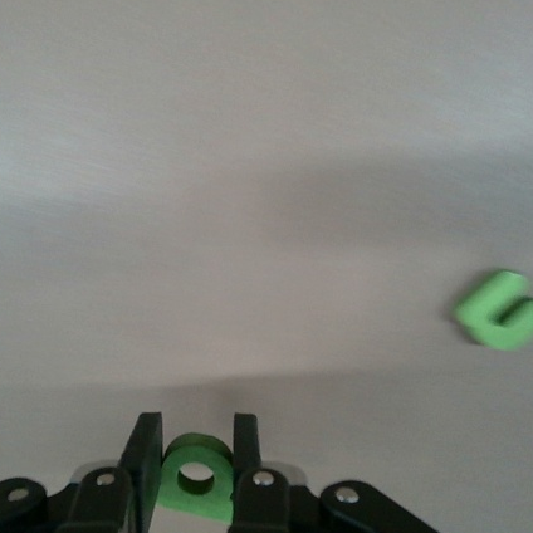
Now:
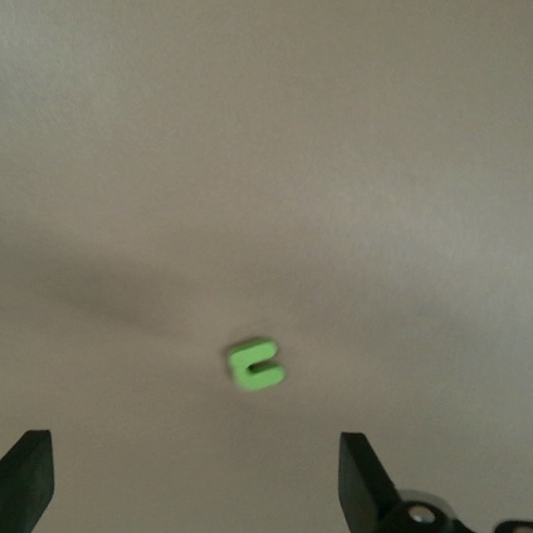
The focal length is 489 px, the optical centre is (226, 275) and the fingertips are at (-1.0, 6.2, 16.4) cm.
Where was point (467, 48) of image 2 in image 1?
out of view
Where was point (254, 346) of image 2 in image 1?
[487, 285]
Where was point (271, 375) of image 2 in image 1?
out of view
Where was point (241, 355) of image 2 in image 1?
[473, 302]
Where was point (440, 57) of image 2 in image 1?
out of view
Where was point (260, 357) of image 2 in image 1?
[501, 297]
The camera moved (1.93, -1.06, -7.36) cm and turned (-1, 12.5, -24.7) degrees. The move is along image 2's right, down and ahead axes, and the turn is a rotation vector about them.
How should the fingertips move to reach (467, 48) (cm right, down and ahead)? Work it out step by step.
In image 1: out of view, so can't triangulate
Estimated depth ≈ 23.3 cm
Right of the camera ≈ 11.6 cm
Down from the camera ≈ -11.0 cm
From the fingertips = (right, down, depth) − fingertips = (11.6, -11.0, 23.3) − (-1.0, 6.2, 16.4) = (12.6, -17.2, 6.9) cm
Between the fingers? no
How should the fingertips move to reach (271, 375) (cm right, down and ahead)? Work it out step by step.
In image 1: out of view, so can't triangulate
Estimated depth ≈ 25.0 cm
Right of the camera = (x − centre x) × depth ÷ focal length = (271 − 226) × 25.0 ÷ 489 = 2.3 cm
Down from the camera = (y − centre y) × depth ÷ focal length = (375 − 275) × 25.0 ÷ 489 = 5.1 cm
From the fingertips = (right, down, depth) − fingertips = (2.3, 5.1, 25.0) − (-1.0, 6.2, 16.4) = (3.3, -1.1, 8.6) cm
Between the fingers? no
